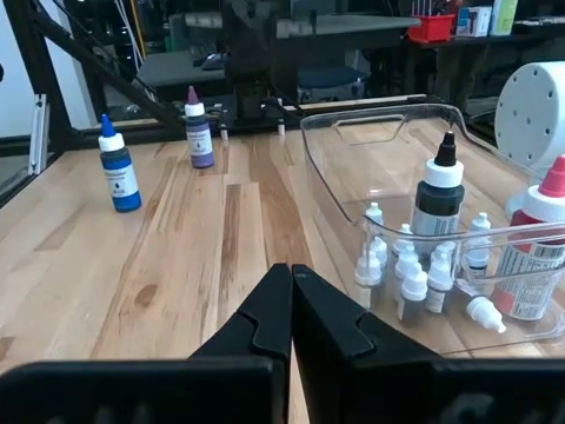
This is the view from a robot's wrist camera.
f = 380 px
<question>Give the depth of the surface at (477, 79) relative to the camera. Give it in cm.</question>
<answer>Looks like 305.9 cm.</answer>
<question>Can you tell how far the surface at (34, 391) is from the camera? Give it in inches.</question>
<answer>That's 1.3 in.</answer>
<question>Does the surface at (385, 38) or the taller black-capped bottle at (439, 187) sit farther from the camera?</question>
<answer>My answer is the surface at (385, 38).</answer>
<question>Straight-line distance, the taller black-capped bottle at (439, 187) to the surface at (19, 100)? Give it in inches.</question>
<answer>It comes to 124.4 in.</answer>
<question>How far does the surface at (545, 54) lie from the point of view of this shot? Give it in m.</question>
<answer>Approximately 3.024 m.</answer>
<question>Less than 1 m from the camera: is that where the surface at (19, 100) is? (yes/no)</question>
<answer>no</answer>
